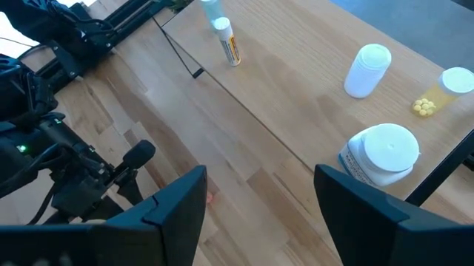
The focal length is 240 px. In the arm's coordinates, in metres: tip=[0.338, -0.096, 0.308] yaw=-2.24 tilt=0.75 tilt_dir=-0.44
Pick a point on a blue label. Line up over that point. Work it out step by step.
Blue label: pixel (356, 169)
Where the gripper would land: (289, 212)
Error right in the image ~ 0.069 m
Error up in the image ~ 0.028 m
Image right, in the arm's axes = (cos(yaw), sin(yaw)) = (cos(-2.24), sin(-2.24)) = (-0.620, -0.784)
Image up, in the arm's axes = (-sin(yaw), cos(yaw)) = (0.784, -0.620)
Move = error right * image right + error up * image up = 0.069 * (-0.620, -0.784) + 0.028 * (0.784, -0.620) = (-0.021, -0.071) m
New position = tip + move = (0.338, -0.096) + (-0.021, -0.071) = (0.317, -0.167) m
Distance to move = sqrt((-0.021)**2 + (-0.071)**2) = 0.074 m
Lined up already (within 0.02 m)? 0.074 >= 0.02, so no
